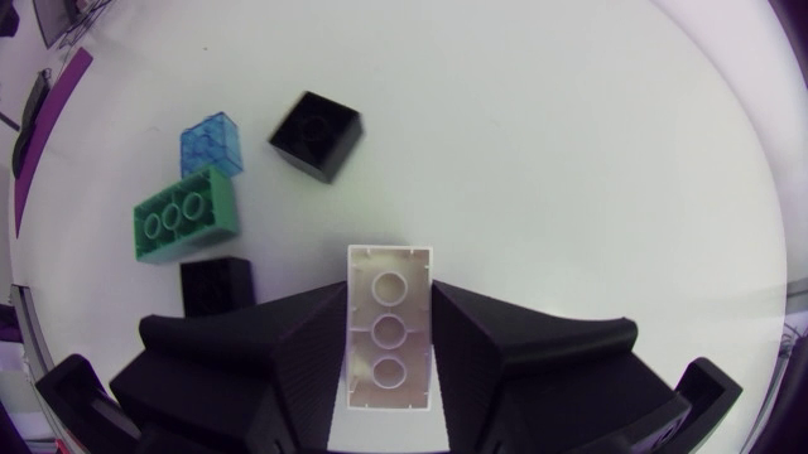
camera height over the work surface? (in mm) 128
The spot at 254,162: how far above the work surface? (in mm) 0
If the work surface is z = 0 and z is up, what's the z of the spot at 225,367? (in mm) 86
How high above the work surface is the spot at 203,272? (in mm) 22
